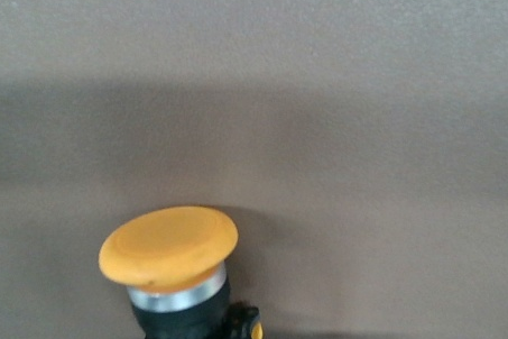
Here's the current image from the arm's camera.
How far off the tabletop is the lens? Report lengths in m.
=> 0.128 meters.
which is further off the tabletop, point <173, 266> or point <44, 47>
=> Point <173, 266>.
